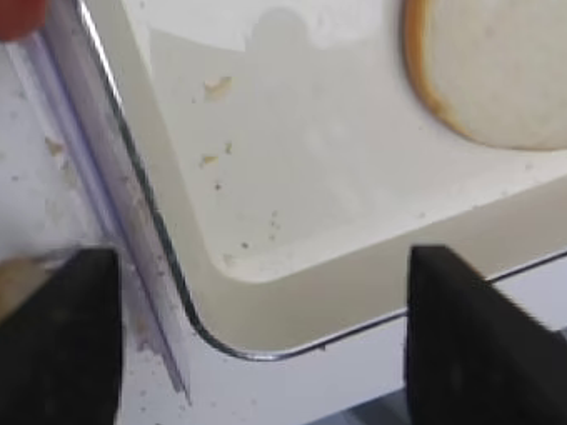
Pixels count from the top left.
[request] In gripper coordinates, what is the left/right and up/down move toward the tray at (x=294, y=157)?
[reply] 1.1 cm right and 3.2 cm down
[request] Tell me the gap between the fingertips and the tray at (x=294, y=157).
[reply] 12.9 cm
